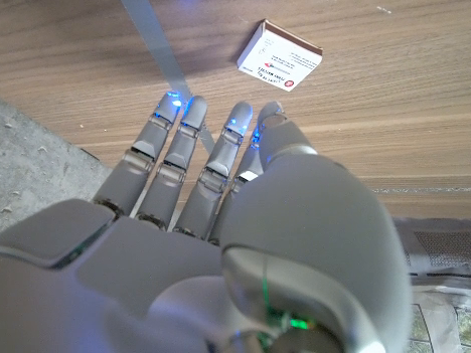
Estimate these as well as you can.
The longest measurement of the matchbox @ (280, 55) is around 57 mm.
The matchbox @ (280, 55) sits 173 mm from the camera.
